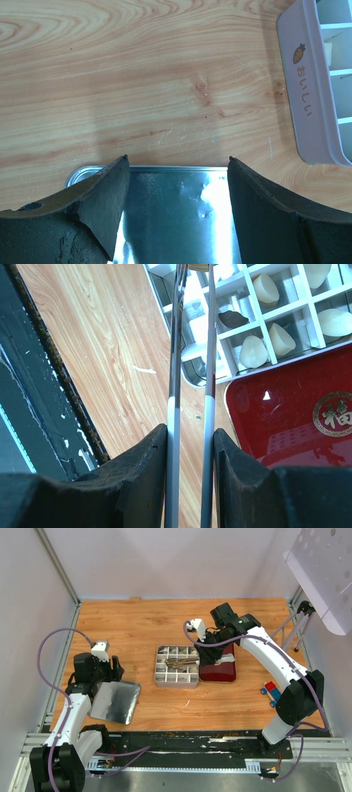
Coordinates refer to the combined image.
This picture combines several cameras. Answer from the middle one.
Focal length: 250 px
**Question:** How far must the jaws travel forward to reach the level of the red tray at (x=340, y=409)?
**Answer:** 9.6 centimeters from the fingertips.

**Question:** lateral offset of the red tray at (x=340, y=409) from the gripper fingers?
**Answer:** My estimate is 16.8 centimeters to the right.

